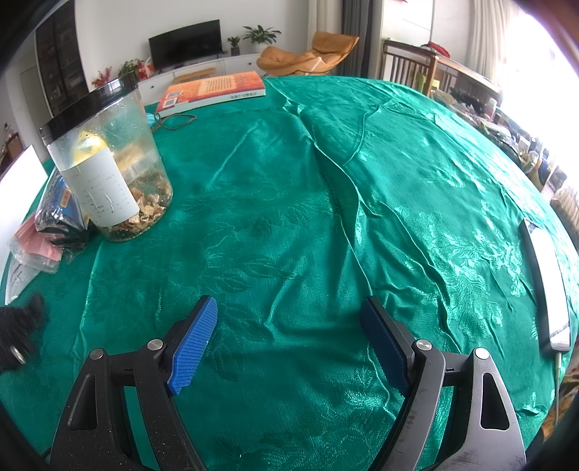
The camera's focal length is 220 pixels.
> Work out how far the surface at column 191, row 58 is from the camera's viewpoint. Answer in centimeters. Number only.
187.7
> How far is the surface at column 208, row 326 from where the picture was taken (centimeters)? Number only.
9.9
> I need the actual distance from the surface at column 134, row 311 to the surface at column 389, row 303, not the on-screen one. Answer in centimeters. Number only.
15.7
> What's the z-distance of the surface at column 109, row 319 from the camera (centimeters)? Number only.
10.9
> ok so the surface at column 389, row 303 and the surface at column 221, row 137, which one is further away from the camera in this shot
surface at column 221, row 137
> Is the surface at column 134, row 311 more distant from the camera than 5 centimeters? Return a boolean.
True
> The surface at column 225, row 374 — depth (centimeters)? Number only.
9.5
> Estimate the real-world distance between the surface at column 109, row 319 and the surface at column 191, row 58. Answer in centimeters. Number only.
305.4
